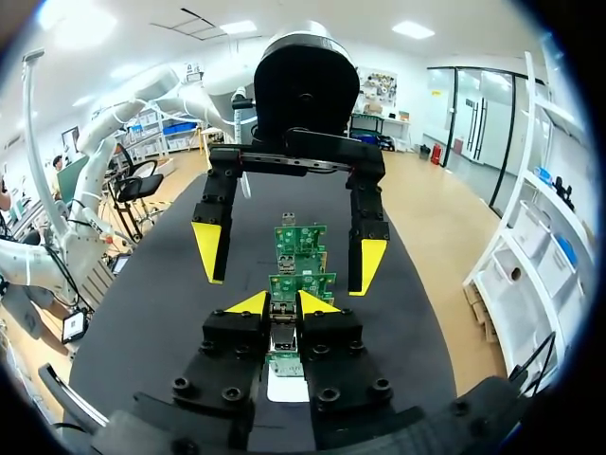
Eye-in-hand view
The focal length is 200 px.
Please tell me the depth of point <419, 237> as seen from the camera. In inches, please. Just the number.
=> 59.9
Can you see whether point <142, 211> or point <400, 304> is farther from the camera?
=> point <142, 211>
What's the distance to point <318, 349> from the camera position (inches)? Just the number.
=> 2.6
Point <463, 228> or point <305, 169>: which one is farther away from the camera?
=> point <463, 228>
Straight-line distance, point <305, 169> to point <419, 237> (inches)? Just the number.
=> 70.3
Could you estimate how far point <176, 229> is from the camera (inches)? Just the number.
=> 19.2
